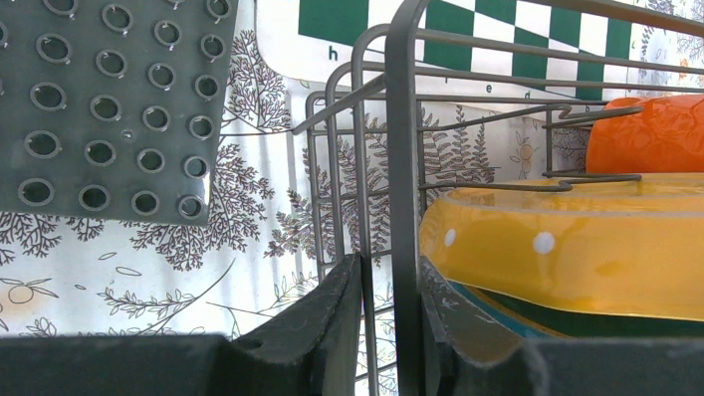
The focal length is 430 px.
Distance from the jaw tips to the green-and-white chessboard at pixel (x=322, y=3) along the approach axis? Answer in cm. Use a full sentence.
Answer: In the gripper's forward direction, the gap from the tips to the green-and-white chessboard at pixel (x=322, y=3) measures 12.3 centimeters.
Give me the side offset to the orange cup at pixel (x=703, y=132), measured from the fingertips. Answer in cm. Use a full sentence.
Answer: The lateral shift required before the jaws line up with the orange cup at pixel (x=703, y=132) is 18.3 centimeters right.
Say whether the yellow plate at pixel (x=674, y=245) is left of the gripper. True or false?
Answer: False
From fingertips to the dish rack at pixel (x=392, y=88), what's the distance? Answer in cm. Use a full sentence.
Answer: The straight-line distance between the gripper tips and the dish rack at pixel (x=392, y=88) is 6.9 centimeters.
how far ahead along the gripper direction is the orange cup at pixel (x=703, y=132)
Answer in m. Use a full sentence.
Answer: Only counting the approach direction, the orange cup at pixel (x=703, y=132) is forward of the fingertip plane by 0.112 meters.
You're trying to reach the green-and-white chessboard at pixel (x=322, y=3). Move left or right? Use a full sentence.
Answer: The lateral correction needed for the green-and-white chessboard at pixel (x=322, y=3) is to the left.
